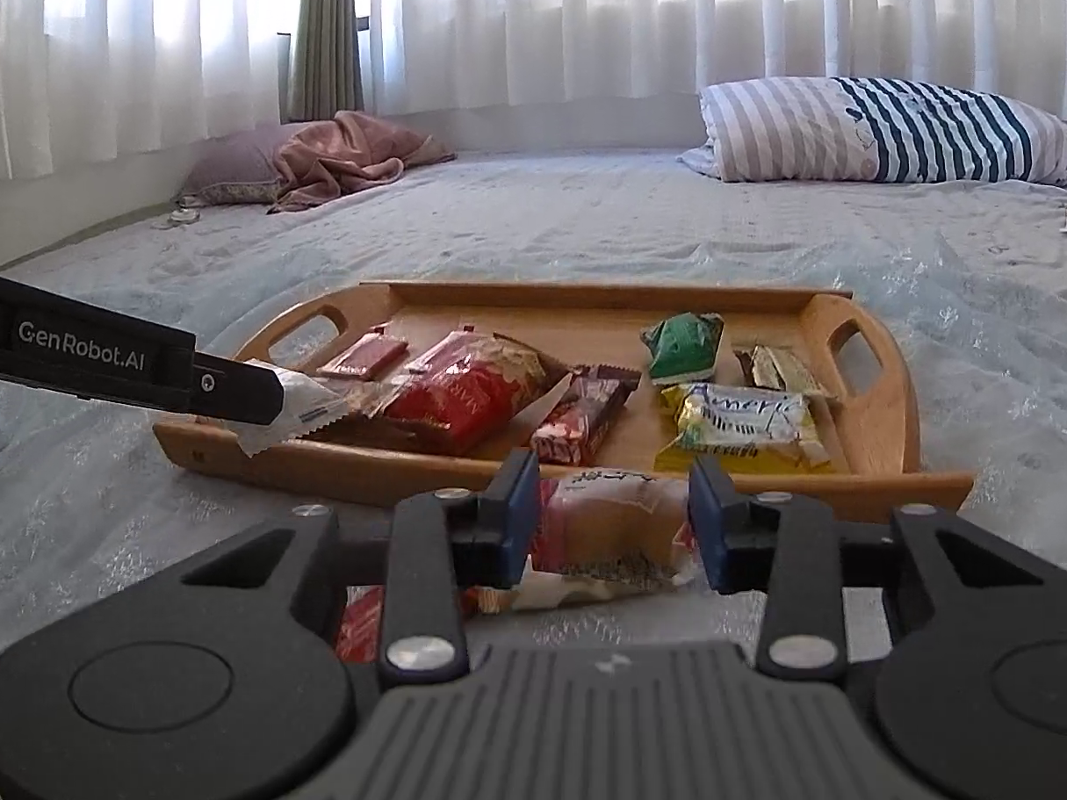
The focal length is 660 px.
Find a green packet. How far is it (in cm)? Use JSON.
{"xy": [683, 344], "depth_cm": 35.2}
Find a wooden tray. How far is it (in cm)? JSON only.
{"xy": [580, 324], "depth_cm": 45.0}
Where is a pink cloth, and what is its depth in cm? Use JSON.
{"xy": [327, 162], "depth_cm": 115.0}
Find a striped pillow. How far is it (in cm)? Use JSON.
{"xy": [883, 130], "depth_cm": 121.0}
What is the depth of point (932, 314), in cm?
42.5
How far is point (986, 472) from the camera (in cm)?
25.8
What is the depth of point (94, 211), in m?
1.002
